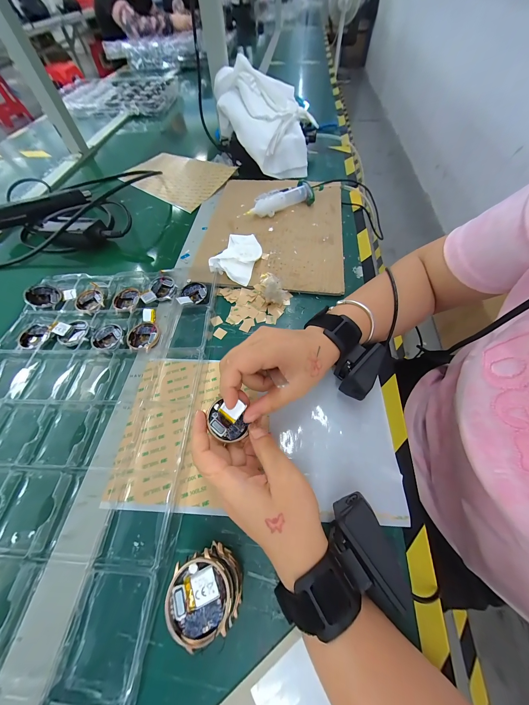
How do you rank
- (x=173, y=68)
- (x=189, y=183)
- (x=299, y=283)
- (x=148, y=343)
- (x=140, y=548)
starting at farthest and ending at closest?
(x=173, y=68) > (x=189, y=183) > (x=299, y=283) > (x=148, y=343) > (x=140, y=548)

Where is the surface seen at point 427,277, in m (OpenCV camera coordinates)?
(0.200, -0.092, 0.290)

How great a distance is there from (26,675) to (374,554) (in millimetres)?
276

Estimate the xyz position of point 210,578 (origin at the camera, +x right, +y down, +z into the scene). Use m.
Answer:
(-0.039, 0.164, 0.171)

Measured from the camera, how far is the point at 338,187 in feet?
1.61

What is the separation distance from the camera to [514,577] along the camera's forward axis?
193 millimetres

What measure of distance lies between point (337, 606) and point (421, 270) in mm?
334

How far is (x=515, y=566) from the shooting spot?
0.19 metres

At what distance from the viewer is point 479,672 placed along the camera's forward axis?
65.7 cm

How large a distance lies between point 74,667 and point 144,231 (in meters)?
0.61

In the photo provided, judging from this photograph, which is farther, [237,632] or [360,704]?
[237,632]

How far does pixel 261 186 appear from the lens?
0.52 meters

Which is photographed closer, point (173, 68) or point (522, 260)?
point (522, 260)

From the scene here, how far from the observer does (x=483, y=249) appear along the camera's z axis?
0.759ft

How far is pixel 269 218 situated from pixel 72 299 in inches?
14.63

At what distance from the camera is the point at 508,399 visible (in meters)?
0.18

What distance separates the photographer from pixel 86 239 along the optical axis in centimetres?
43.8

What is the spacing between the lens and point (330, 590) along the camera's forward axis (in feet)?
0.51

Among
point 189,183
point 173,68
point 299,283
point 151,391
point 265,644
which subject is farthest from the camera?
point 173,68

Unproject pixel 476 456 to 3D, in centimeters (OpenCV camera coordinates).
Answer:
(17.7, 8.7, 19.8)

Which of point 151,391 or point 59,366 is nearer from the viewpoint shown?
point 151,391

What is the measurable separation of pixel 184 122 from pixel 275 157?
2013 millimetres

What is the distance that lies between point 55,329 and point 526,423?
0.53 meters
